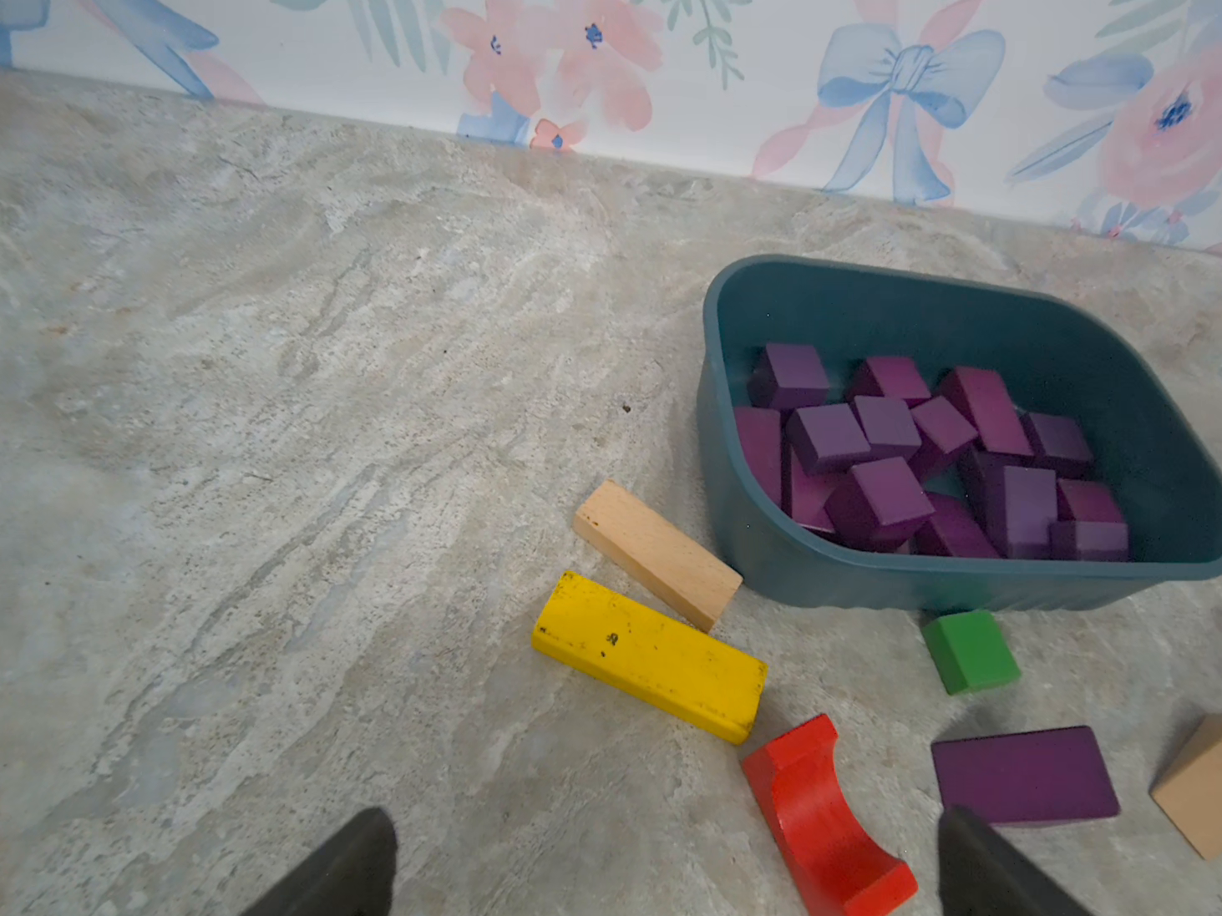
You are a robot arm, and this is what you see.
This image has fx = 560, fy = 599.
Suppose the red arch block at x=824, y=825 gets nudged to the right in the picture; would it end up more centred? Answer in JSON.
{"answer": "no"}
Name the side of the tan bar at x=656, y=556 where the purple brick at x=1023, y=775 is, left or right. Answer in JSON.
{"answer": "right"}
With pixel x increasing to the right, is the image centre's x minus the red arch block at x=824, y=825's x-coordinate negative or positive? Answer in JSON.
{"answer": "negative"}
If something is placed just left of the yellow bar at x=647, y=654 in the picture, is it on the side of the yellow bar at x=647, y=654 that faces the green block at x=971, y=650? Answer in JSON.
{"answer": "no"}
If a tracker's offset is estimated x minus true x (rightward positive), and it put the estimate on the green block at x=971, y=650 when the truth was the tan bar at x=656, y=556, is the offset negative or positive? Answer in JSON.
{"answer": "positive"}
